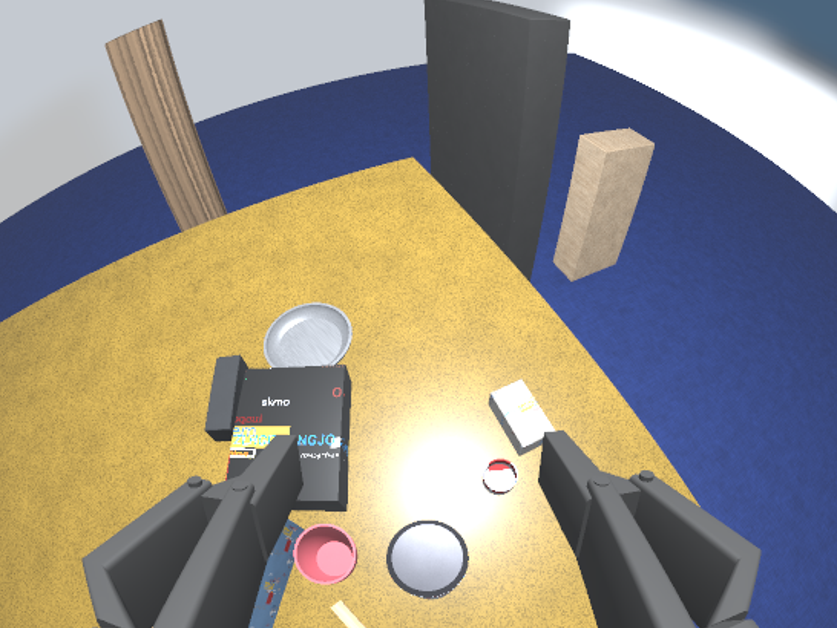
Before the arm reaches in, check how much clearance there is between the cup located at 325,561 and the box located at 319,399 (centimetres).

2.2

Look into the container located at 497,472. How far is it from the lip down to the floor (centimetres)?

1.1

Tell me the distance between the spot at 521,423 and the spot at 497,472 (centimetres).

5.6

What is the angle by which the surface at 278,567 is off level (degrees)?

90

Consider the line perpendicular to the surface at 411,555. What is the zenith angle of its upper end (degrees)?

0

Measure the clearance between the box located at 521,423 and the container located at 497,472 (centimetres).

1.6

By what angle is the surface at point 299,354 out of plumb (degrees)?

90

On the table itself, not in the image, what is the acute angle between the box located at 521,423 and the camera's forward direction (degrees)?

20

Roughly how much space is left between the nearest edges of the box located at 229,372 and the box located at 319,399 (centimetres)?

0.9

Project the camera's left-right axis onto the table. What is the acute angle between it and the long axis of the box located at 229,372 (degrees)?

83

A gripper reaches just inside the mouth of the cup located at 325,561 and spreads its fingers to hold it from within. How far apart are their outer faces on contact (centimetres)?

5.1

